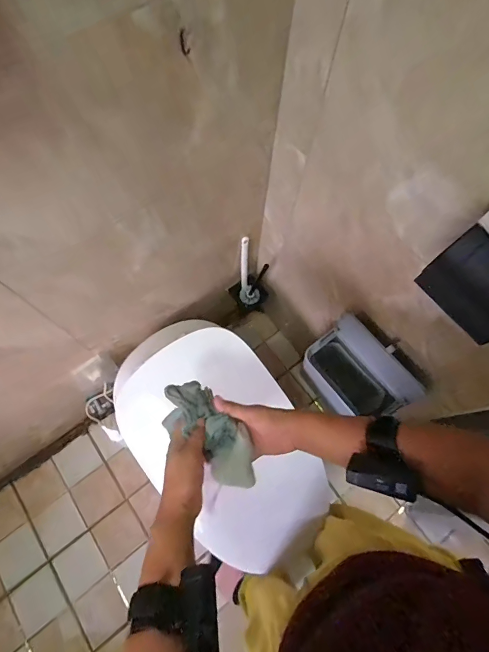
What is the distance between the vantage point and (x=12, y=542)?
1.186 meters

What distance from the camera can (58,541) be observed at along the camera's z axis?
1.213m

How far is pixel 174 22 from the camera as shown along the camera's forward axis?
416mm

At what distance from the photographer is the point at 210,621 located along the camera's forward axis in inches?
14.37

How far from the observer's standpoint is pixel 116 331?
987 mm

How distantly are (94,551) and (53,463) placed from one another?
321 mm

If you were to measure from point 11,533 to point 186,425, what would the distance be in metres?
1.121

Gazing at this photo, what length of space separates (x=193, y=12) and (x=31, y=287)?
0.513 meters

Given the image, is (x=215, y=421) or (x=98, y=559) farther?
(x=98, y=559)

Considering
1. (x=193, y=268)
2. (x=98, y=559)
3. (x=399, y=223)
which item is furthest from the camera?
(x=98, y=559)

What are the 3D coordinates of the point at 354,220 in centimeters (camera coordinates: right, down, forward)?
(22.9, -22.5, 74.4)

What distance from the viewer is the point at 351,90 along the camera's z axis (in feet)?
1.809

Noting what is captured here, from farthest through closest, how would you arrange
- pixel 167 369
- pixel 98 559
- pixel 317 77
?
pixel 98 559
pixel 167 369
pixel 317 77

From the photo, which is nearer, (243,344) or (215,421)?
(215,421)

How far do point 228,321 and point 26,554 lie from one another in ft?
3.332

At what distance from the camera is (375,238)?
2.379 feet

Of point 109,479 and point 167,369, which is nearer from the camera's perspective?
point 167,369

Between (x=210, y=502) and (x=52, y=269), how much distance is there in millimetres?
646

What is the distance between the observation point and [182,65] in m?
0.464

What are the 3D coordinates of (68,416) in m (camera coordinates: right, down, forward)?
(-0.600, 0.301, 1.199)

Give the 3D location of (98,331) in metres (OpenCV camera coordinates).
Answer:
(-0.386, 0.011, 0.922)

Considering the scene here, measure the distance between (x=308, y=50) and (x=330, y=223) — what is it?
348 mm

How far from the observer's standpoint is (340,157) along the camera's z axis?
26.01 inches
